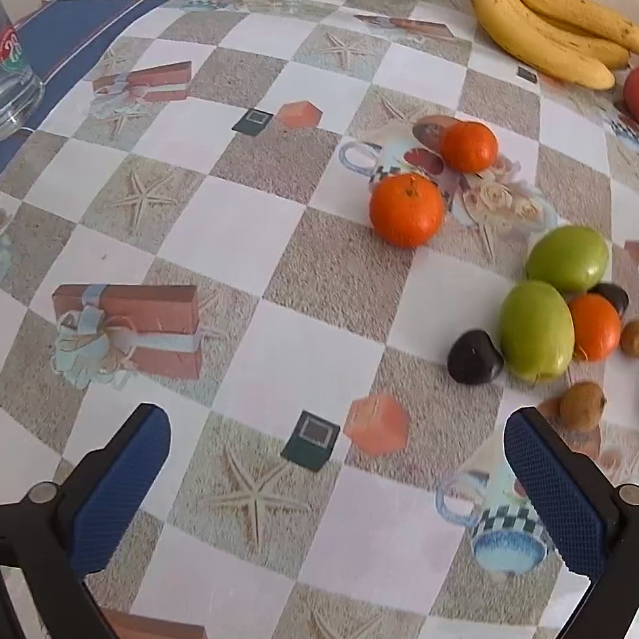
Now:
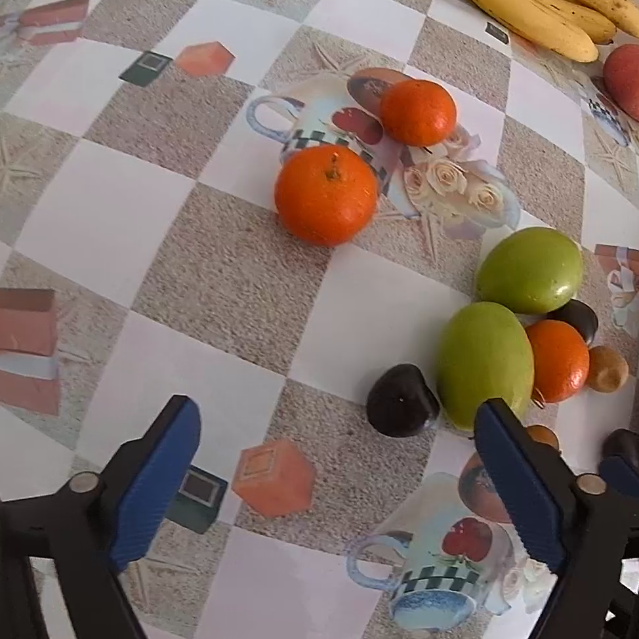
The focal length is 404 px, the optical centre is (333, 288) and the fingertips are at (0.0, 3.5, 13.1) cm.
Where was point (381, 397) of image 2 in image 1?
[458, 353]
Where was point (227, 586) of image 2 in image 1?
[334, 523]
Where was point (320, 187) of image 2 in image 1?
[403, 202]
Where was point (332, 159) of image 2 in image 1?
[410, 182]
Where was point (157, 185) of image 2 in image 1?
[275, 209]
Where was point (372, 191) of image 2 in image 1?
[441, 208]
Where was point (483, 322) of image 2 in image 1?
[531, 292]
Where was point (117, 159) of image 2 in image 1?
[240, 190]
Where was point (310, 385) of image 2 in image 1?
[403, 351]
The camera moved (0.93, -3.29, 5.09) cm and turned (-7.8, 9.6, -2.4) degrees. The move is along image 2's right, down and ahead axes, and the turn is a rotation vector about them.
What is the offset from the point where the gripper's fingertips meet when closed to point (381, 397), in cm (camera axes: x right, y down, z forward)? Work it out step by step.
Same point in image 1: (458, 353)
Lens distortion: small
Without the rotation = (458, 353) rotated by (7.8, -9.6, 2.4) degrees = (384, 300)
Shift in y = 300 - 397 = -97 px
Pixels from centre = 300 - 288 = 12 px
Depth = (focal length × move down - pixels from centre × move ahead) / shift = (404 × (-3.29) - 12 × 5.09) / (-97) = (-1329.16 - 61.08) / (-97) = -1390.24 / (-97) = 14.3 cm
Right of the camera = (x - centre x) × depth / focal length = (381 - 333) × 14.3 / 404 = 1.7 cm
Down from the camera = (y - centre y) × depth / focal length = (397 - 288) × 14.3 / 404 = 3.9 cm
Offset = (right, down, depth) - fingertips = (1.7, 3.9, 14.3) - (0.0, 3.5, 13.1) = (1.7, 0.4, 1.2) cm
If I closed now, would that point be between the fingertips? maybe
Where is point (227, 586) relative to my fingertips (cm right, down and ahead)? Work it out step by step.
Same point in image 1: (334, 523)
Lens distortion: too large to triangulate
Estimated depth ≈ 12.1 cm
Right of the camera ≈ -4.1 cm
Down from the camera ≈ 11.5 cm
Offset = (right, down, depth) - fingertips = (-4.1, 11.5, 12.1) - (0.0, 3.5, 13.1) = (-4.1, 8.0, -1.0) cm
If I closed now, would that point be between the fingertips? no
